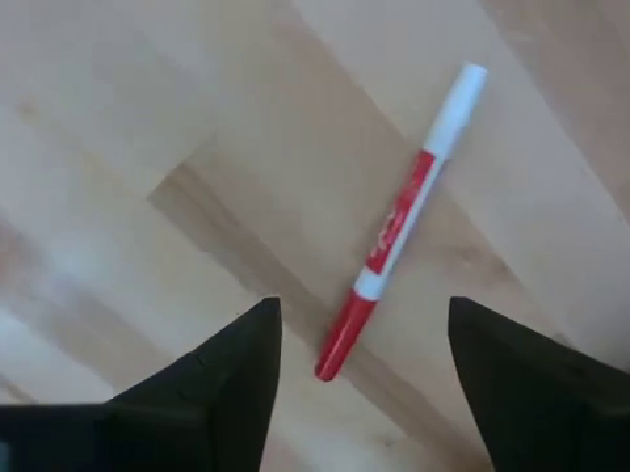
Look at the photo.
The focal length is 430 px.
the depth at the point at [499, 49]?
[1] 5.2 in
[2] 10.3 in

1

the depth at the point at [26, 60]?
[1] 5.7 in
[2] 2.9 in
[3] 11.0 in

1

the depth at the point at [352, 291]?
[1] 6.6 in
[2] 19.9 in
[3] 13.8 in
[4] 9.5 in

1

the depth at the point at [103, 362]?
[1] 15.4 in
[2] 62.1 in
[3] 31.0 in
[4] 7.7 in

4

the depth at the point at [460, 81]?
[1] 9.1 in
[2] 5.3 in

2

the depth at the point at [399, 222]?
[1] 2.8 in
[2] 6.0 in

2

